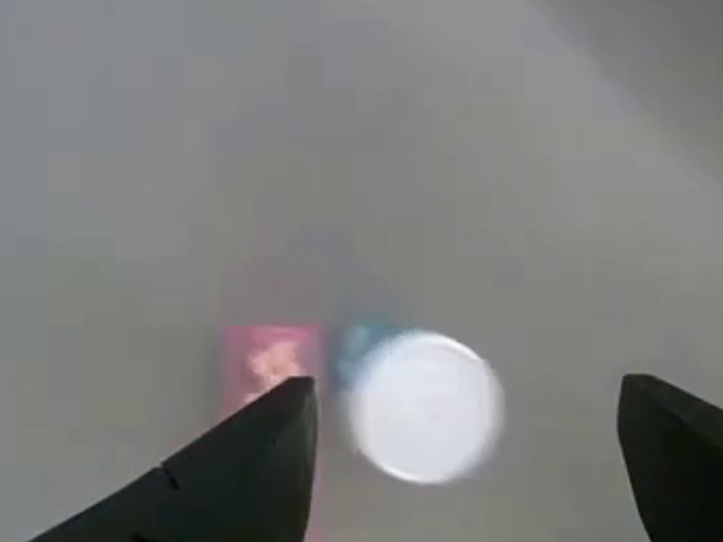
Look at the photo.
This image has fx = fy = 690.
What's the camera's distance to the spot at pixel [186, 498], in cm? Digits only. 6.8
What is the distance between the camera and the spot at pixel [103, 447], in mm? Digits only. 168
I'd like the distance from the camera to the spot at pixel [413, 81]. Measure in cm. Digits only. 17.6
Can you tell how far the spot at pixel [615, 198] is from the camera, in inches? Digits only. 7.2
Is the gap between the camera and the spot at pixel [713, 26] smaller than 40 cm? yes
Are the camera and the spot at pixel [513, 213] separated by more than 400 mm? no
